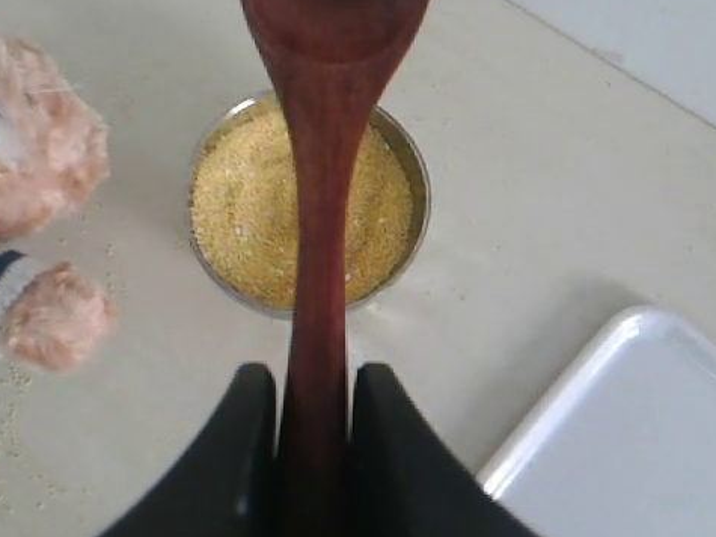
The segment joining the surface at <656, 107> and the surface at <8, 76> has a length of 40.0 centimeters.
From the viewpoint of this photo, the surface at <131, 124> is 47.7 centimeters away.
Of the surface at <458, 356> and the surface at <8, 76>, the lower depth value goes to the surface at <8, 76>.
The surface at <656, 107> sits 50.5 centimeters from the camera.
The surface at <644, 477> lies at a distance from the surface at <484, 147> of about 21.6 centimeters.
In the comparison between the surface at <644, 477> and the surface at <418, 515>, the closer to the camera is the surface at <418, 515>.
